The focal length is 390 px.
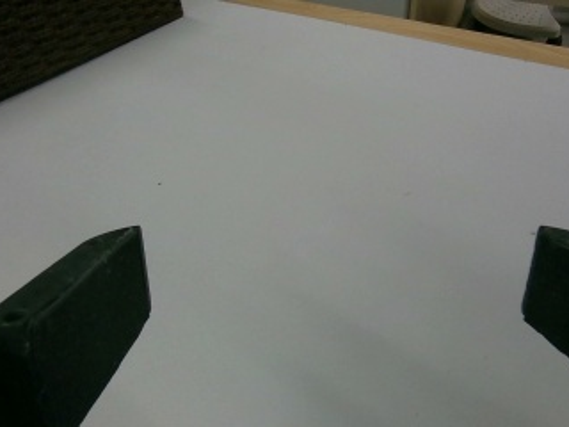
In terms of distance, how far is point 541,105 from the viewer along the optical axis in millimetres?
300

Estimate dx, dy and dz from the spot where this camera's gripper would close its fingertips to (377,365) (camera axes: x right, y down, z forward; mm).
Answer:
(30, 64, 65)

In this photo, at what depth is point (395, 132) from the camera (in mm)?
297

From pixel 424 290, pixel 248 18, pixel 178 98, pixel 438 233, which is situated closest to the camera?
pixel 424 290

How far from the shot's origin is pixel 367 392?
16.9 centimetres

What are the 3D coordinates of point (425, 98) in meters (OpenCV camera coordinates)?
(0.121, -0.098, 0.325)

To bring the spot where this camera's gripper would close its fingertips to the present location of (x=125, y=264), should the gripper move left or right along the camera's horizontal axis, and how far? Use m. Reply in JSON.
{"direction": "left", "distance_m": 0.047}

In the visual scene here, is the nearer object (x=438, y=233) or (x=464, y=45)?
(x=438, y=233)

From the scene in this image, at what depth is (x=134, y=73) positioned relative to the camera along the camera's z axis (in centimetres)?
41.7

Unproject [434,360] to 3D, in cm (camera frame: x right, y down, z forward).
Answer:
(6.9, 6.8, 17.5)

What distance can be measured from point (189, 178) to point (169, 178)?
0.050ft

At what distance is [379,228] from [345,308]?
5.9cm

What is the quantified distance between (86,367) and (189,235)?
178 millimetres

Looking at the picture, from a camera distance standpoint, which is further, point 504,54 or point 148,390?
point 504,54

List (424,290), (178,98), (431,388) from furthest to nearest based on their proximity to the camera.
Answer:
(178,98), (424,290), (431,388)

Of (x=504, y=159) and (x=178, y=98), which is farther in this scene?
(x=178, y=98)

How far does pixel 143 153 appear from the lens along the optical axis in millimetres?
314

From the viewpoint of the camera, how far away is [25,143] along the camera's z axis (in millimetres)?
344

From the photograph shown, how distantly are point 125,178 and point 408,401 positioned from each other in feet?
0.79

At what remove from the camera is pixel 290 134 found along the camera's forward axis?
0.31 meters

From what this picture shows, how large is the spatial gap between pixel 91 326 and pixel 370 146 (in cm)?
24.8

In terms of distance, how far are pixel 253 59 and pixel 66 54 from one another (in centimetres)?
20.5

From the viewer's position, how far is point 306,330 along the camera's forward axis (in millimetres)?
193

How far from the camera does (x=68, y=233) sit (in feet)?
0.85

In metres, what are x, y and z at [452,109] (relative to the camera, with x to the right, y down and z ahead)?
(0.138, -0.085, 0.310)

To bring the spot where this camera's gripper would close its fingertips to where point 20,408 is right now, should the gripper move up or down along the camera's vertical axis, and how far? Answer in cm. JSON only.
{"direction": "down", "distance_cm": 2.4}

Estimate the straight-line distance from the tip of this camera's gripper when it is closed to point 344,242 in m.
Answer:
0.12
